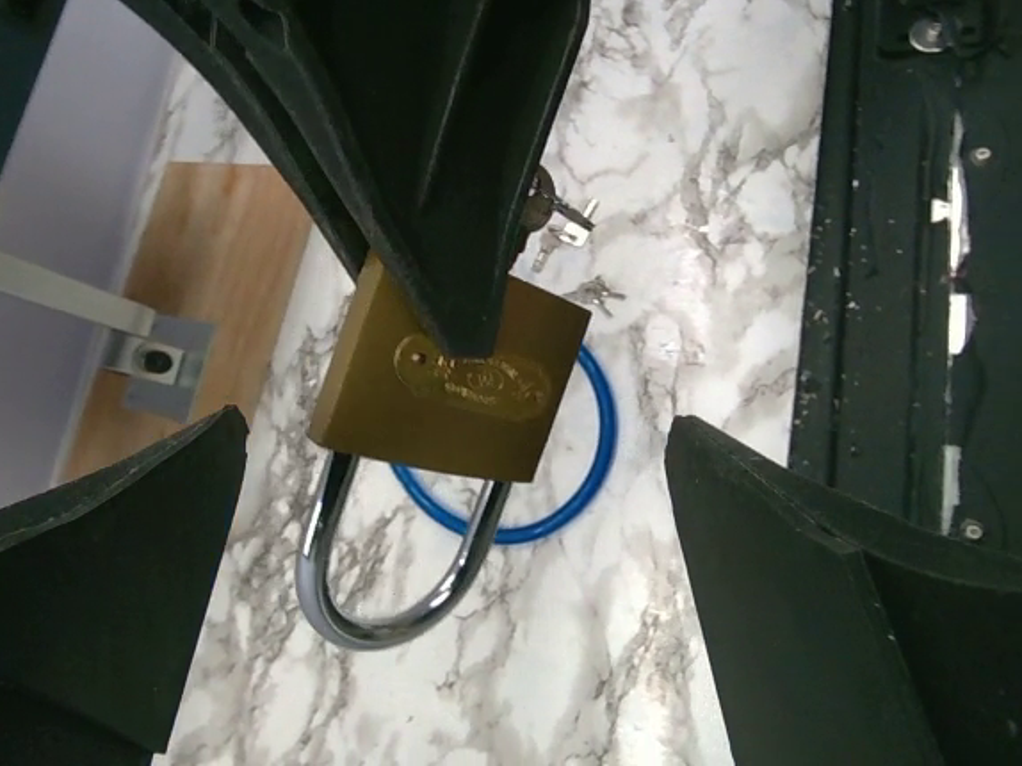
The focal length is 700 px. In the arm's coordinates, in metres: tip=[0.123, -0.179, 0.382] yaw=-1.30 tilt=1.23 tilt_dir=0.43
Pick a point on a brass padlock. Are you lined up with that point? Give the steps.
Brass padlock: pixel (399, 401)
Spot straight below the gripper: (507, 454)
Error right in the picture ~ -0.013 m
Error up in the picture ~ 0.008 m
Picture right, in the arm's axes = (cos(yaw), sin(yaw)) = (cos(-1.30), sin(-1.30)) = (0.267, -0.964)
Picture up, in the arm's axes = (-sin(yaw), cos(yaw)) = (0.964, 0.267)
Move = error right * picture right + error up * picture up = -0.013 * (0.267, -0.964) + 0.008 * (0.964, 0.267) = (0.004, 0.015) m
Goal = tip + move = (0.123, -0.179) + (0.004, 0.015) = (0.127, -0.164) m
Length of the move = sqrt(0.004**2 + 0.015**2) = 0.016 m
Lined up (within 0.02 m)? 0.016 < 0.02, so yes
